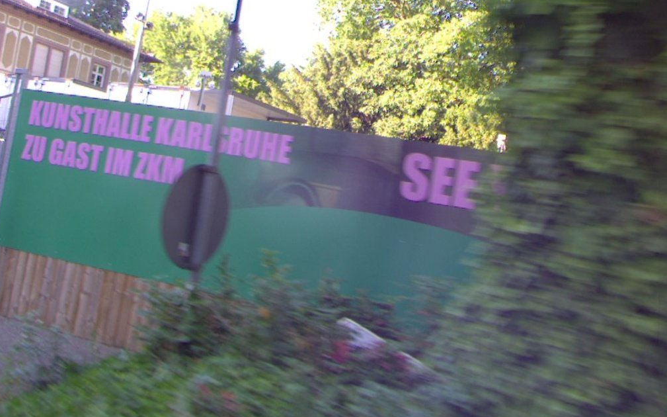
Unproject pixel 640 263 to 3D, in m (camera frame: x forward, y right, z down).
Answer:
(1.88, 0.89, 0.15)

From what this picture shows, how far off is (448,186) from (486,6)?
9.83 feet

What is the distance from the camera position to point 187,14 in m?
65.0

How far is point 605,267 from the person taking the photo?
1929 mm

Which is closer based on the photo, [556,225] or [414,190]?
[556,225]

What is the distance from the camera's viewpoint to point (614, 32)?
1997mm

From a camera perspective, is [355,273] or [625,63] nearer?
[625,63]

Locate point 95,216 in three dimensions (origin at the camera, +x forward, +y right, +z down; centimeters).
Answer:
(589, -212, 6)

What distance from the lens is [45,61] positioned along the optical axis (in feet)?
138

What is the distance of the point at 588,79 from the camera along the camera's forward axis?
6.51 ft

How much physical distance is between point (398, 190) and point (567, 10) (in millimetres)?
3194

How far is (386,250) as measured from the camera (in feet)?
16.8

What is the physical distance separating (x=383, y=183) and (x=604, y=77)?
3149 millimetres

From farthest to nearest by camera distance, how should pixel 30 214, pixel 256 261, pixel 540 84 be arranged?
pixel 30 214 → pixel 256 261 → pixel 540 84

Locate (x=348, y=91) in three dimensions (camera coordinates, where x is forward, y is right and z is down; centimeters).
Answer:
(3480, 78, -603)

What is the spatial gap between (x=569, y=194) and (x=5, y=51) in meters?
43.6

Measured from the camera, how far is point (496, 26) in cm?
221

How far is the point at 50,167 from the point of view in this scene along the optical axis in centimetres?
612

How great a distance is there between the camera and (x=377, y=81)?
34.9 meters

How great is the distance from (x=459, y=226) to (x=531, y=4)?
297 cm

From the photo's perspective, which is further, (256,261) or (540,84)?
(256,261)

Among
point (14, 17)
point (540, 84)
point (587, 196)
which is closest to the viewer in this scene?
point (587, 196)

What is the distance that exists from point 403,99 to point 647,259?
32.6 m
